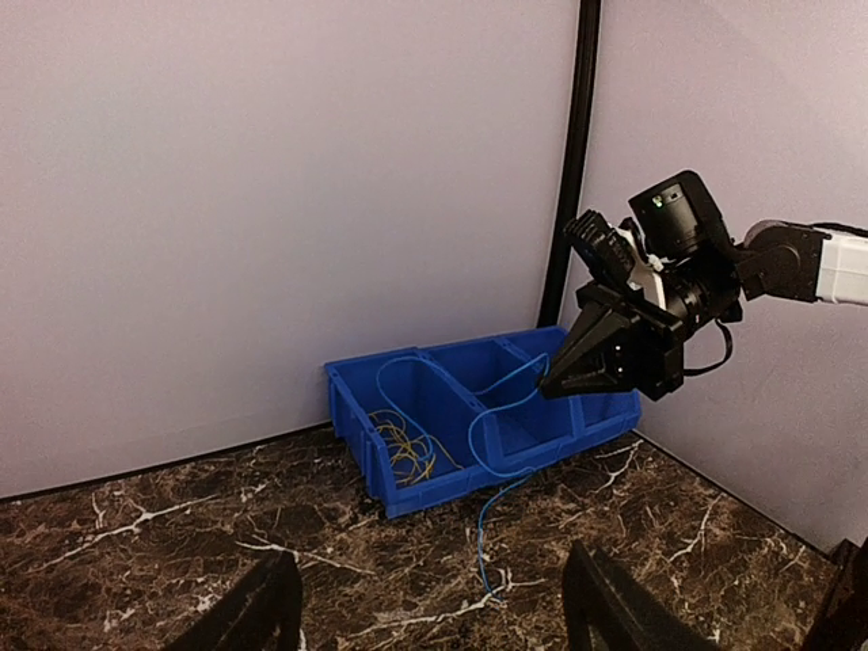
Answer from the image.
**Does the blue bin at 408,495 lie left or right of the jaws?**
Left

**How far ahead of the fingertips is the blue bin at 408,495, measured along the gripper's pointing direction (cm)?**
About 33.2 cm

